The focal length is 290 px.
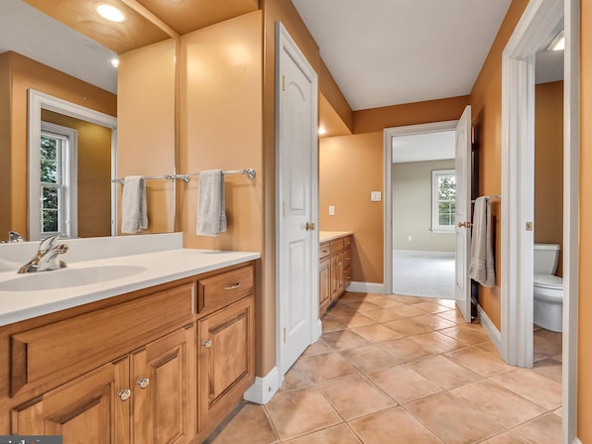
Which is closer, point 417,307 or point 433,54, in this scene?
point 433,54

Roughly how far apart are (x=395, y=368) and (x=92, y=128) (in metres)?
2.22

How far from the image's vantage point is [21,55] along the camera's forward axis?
1.19 metres

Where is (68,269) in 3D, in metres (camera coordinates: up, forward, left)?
(-0.18, 1.16, 0.88)

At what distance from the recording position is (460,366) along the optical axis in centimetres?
195

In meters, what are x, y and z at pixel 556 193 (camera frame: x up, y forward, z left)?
(0.29, 2.93, -2.65)

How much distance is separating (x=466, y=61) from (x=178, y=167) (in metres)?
2.65

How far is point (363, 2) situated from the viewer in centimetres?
191

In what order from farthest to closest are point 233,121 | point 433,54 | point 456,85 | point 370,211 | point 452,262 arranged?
1. point 452,262
2. point 370,211
3. point 456,85
4. point 433,54
5. point 233,121

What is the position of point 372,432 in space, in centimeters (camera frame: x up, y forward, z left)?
(-97, 135, -35)

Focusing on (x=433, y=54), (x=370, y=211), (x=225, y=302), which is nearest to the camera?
(x=225, y=302)

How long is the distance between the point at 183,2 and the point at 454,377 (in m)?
2.63

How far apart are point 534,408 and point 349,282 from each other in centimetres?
239

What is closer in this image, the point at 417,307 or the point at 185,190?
the point at 185,190

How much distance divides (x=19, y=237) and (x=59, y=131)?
48 centimetres

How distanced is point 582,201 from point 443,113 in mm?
2719

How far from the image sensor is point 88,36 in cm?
143

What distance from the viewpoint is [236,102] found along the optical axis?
1622mm

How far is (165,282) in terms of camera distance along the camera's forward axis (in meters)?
1.03

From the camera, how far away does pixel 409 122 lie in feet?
11.8

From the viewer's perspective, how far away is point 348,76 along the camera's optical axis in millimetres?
2962

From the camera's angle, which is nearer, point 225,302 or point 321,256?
point 225,302

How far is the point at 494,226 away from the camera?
237cm
